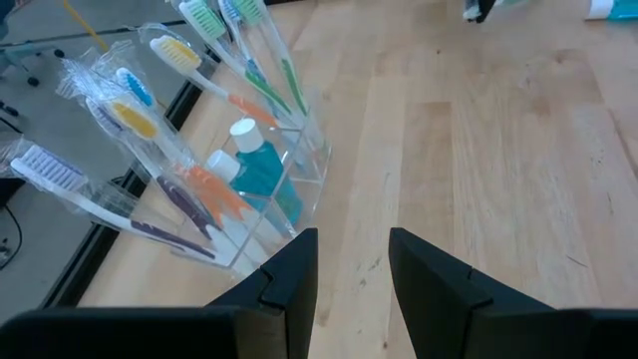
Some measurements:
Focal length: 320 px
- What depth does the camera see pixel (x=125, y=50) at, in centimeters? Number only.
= 20.6
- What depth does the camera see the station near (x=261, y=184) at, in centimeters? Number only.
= 26.3
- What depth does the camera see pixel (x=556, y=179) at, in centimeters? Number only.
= 27.5
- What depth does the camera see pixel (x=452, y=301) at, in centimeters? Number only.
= 6.4
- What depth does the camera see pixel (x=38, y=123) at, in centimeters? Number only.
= 228.0
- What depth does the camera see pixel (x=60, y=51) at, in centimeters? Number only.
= 288.9
